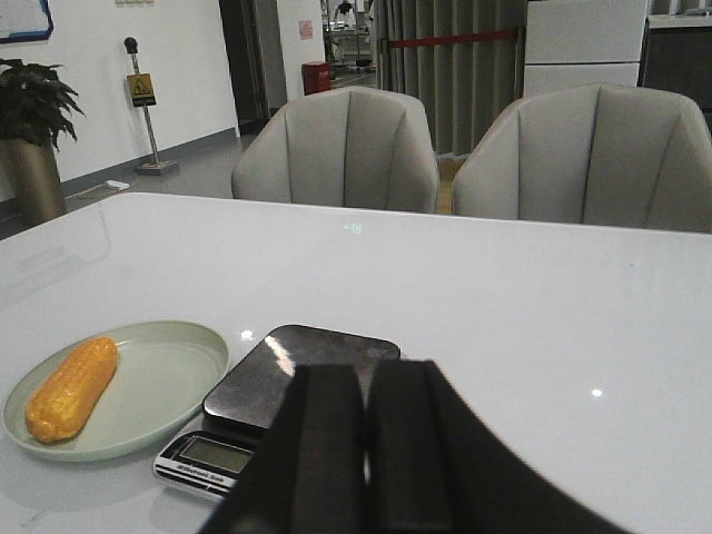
> Which one is deeper in the image, the surface at <515, 504> or the surface at <215, 450>?
I think the surface at <215, 450>.
> From where the camera stands, is the surface at <640, 386> or the surface at <515, 264> closer?
The surface at <640, 386> is in front.
> How far into the scene is the surface at <585, 194>, counting from the camera? Round it.
It's 114 cm away.
> Tell me the distance between the camera and the surface at <31, 421>. Round it.
Its depth is about 45 cm.
> What's the range from the camera to the surface at <366, 329>? Round it.
It's 61 cm away.
